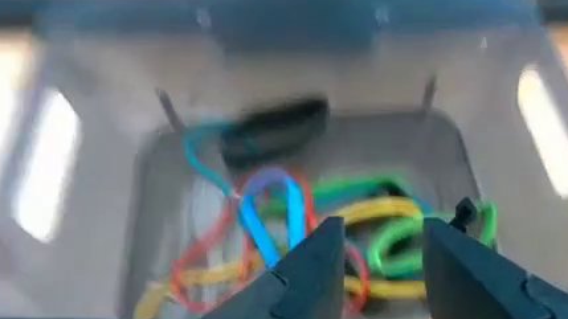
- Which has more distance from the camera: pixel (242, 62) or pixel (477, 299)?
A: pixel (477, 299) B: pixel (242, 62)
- B
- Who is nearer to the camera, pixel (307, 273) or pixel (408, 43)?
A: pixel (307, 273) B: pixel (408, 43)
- A
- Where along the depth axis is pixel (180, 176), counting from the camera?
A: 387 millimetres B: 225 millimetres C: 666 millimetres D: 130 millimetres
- B
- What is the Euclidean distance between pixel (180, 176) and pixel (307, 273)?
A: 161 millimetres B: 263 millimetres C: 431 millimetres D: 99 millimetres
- A
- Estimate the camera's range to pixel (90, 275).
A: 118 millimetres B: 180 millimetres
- B
